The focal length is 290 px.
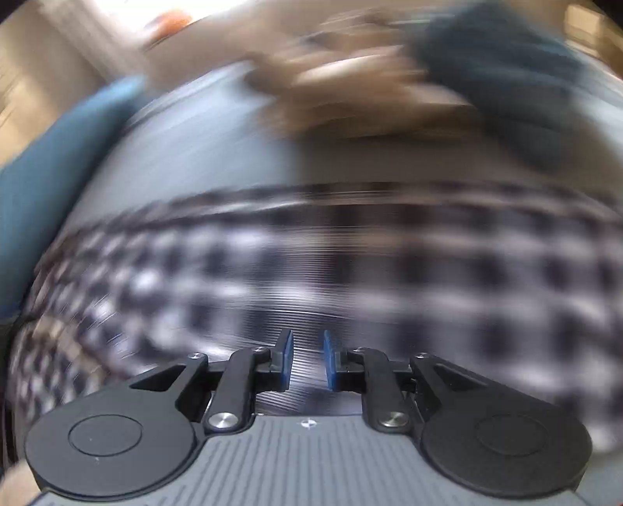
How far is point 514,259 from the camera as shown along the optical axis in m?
0.162

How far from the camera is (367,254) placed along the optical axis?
0.652 feet

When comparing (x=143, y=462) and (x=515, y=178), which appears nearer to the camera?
(x=143, y=462)

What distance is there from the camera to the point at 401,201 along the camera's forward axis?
211mm

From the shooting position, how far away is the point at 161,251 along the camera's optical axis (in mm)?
270

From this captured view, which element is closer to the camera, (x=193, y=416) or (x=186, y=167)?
(x=193, y=416)

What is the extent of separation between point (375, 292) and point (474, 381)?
0.390 ft

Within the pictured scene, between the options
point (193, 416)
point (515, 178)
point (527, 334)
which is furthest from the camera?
point (515, 178)

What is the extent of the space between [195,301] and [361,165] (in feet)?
0.607

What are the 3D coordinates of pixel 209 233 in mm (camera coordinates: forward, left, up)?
(257, 92, 30)

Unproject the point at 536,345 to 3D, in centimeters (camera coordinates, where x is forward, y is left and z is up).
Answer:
(13.3, -14.4, -5.0)

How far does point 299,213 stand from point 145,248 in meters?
0.183

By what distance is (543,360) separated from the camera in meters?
0.127

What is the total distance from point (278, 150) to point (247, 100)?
0.538 feet

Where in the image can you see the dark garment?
(506, 78)

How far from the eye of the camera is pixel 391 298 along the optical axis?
18.0 cm

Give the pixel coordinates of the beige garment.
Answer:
[350, 90]

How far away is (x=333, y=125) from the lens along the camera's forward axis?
0.882ft

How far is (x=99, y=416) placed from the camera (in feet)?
0.153
